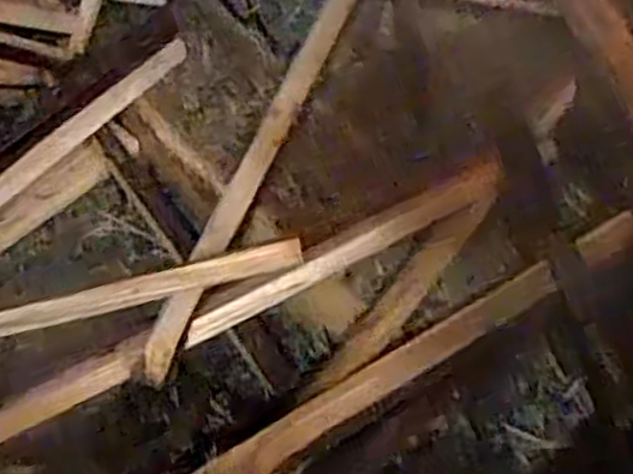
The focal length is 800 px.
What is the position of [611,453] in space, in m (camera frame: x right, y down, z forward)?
(0.205, 0.152, 0.575)

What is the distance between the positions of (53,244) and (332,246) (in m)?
0.225

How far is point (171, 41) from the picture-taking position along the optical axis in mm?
696

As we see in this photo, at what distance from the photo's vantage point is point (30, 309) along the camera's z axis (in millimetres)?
510

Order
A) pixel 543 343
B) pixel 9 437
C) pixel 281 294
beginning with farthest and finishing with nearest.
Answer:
1. pixel 543 343
2. pixel 281 294
3. pixel 9 437

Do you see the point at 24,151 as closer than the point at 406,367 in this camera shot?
No

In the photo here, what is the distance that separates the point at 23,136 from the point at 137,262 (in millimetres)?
135

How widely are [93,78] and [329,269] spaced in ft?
0.861

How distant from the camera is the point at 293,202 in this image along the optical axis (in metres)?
0.624

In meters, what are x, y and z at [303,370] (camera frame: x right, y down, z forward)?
(-0.010, 0.096, 0.567)

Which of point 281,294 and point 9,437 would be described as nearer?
point 9,437

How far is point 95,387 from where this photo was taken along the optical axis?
0.532 m

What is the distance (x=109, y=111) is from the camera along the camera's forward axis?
2.119 feet

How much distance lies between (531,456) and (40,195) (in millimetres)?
422

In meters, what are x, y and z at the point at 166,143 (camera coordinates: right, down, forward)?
(-0.124, -0.076, 0.646)

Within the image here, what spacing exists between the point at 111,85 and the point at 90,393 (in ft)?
0.870

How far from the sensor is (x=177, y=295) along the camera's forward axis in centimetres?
53.7

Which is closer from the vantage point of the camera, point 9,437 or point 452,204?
point 9,437

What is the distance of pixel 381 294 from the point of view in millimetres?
578

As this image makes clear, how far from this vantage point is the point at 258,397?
0.556 m

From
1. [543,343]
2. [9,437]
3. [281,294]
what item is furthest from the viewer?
[543,343]

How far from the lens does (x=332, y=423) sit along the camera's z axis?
49.2cm

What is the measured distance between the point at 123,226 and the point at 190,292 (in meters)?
0.133
